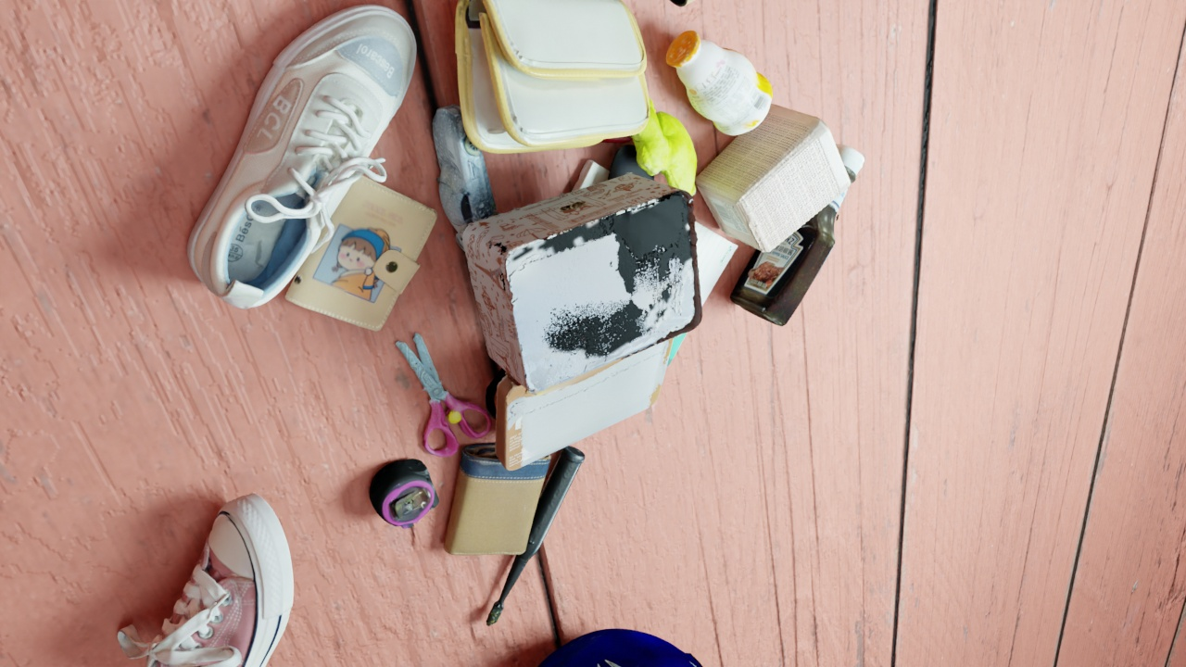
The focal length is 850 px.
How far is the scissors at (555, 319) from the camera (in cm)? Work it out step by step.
Edges: (485, 339), (630, 292)
Physical span across the line of sight ≈ 14.6 cm
Span in the image = √((630 − 485)² + (339 − 292)²) = 152 px
Distance = focal length × physical span / span in the image = 850 × 14.6 / 152 = 81.6 cm
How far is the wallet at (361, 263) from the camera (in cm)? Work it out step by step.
Edges: (404, 195), (329, 316)
Physical span across the line of sight ≈ 11.5 cm
Span in the image = √((404 − 329)² + (316 − 195)²) = 142 px
Distance = focal length × physical span / span in the image = 850 × 11.5 / 142 = 68.8 cm
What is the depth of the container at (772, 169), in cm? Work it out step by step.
Edges: (718, 224), (830, 130)
Physical span across the line of sight ≈ 14.3 cm
Span in the image = √((830 − 718)² + (224 − 130)²) = 146 px
Distance = focal length × physical span / span in the image = 850 × 14.3 / 146 = 83.3 cm
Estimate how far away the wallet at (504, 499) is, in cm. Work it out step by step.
Edges: (492, 443), (471, 555)
Physical span across the line of sight ≈ 11.3 cm
Span in the image = √((492 − 471)² + (555 − 443)²) = 114 px
Distance = focal length × physical span / span in the image = 850 × 11.3 / 114 = 84.3 cm
